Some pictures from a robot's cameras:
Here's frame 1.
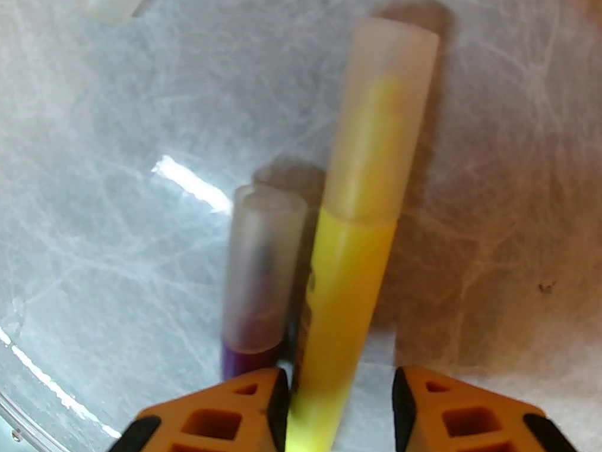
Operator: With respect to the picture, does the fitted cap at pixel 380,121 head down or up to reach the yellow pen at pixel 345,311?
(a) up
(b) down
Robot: (b)
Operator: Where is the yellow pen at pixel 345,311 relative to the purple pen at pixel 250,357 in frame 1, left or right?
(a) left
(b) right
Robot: (b)
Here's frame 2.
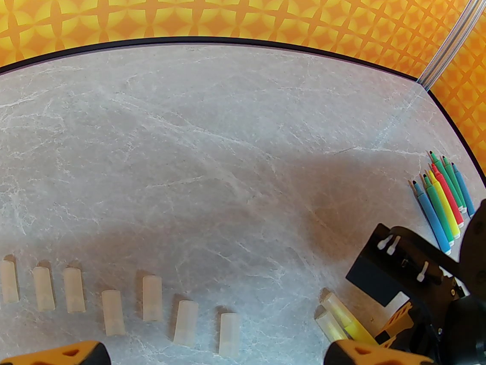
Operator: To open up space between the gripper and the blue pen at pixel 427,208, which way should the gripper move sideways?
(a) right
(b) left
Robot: (b)
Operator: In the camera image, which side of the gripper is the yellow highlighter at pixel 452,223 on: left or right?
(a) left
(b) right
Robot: (b)
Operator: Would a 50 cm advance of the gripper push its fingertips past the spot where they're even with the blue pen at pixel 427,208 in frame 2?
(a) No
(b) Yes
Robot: (b)
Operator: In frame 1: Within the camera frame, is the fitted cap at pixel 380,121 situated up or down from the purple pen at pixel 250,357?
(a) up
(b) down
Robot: (a)
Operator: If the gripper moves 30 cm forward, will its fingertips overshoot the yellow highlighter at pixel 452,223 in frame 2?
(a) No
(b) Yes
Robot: (b)
